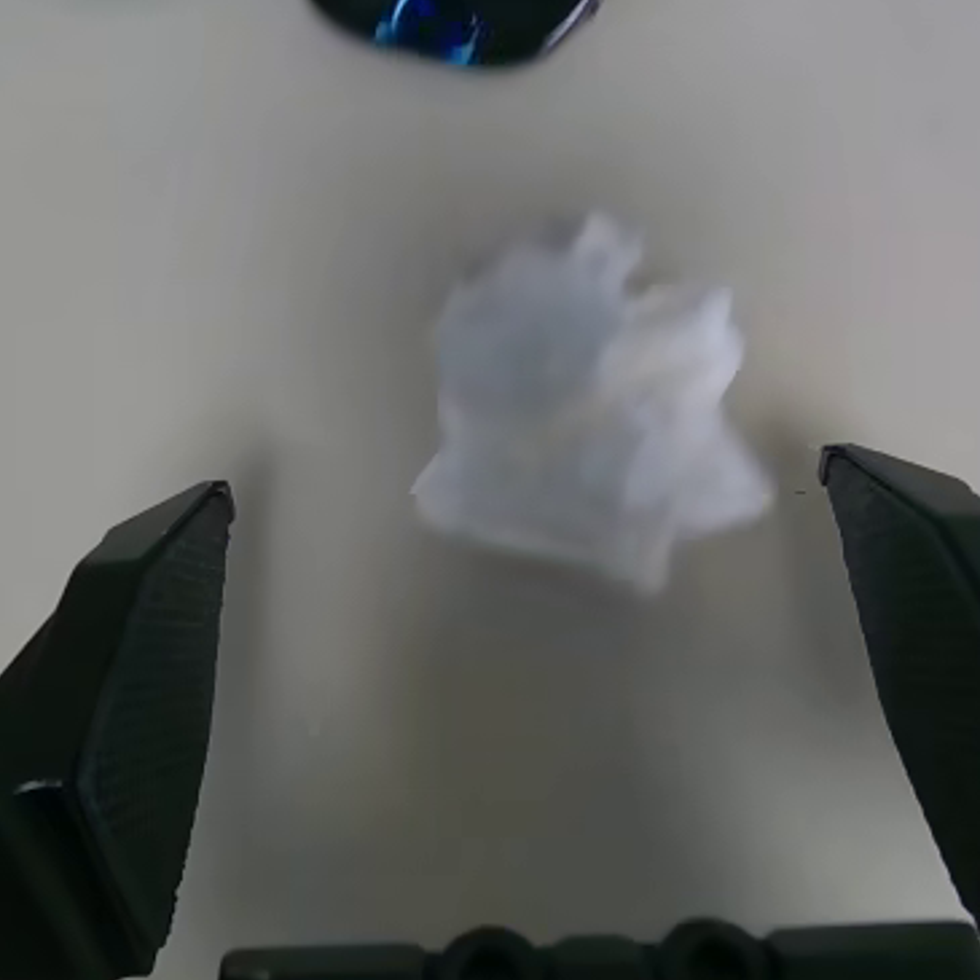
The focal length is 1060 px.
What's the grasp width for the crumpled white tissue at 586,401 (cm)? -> 4.8
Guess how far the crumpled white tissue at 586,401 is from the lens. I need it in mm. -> 160
